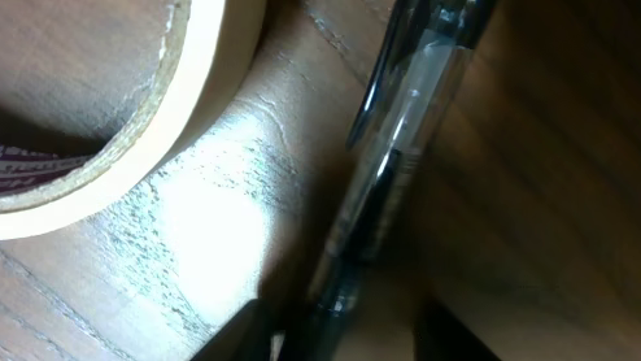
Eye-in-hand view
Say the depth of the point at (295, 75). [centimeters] 8.0 cm.
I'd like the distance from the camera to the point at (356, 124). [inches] 3.2 in.
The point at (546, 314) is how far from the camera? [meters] 0.093 m.
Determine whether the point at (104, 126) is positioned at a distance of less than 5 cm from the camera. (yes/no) No.
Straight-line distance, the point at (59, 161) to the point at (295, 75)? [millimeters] 50 mm.
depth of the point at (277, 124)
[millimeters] 84 mm.
